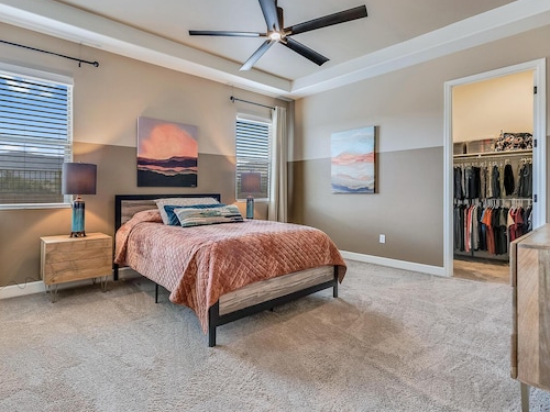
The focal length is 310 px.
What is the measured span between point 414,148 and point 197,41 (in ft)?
10.6

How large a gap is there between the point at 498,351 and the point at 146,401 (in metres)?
2.31

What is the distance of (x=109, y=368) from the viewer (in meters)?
1.84

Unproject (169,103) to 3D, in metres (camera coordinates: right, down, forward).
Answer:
(-1.47, -1.42, 4.17)

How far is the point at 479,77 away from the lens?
3926mm

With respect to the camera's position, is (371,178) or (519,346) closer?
(519,346)

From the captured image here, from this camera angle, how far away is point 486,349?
2317 millimetres

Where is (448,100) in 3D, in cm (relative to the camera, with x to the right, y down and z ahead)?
(216, -133, 416)

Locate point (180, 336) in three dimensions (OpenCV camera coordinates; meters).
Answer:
(-0.72, 0.99, 2.30)

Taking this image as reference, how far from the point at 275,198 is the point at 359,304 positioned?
277 cm

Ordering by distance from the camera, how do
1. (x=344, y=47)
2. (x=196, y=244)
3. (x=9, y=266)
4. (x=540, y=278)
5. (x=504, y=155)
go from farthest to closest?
(x=504, y=155) → (x=344, y=47) → (x=9, y=266) → (x=196, y=244) → (x=540, y=278)

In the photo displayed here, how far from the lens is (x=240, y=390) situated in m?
1.71

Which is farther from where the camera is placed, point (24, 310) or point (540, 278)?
point (24, 310)

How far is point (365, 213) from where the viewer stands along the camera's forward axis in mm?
4974

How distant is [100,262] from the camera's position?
310cm

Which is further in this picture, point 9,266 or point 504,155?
point 504,155

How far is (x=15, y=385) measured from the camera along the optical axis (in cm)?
161

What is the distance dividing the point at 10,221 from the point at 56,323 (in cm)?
132

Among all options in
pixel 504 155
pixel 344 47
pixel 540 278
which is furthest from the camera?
pixel 504 155

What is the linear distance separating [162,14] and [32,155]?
2071 millimetres

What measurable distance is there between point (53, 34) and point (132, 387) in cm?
363

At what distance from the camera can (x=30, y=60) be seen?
3.02 m

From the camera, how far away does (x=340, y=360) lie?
2.06 m
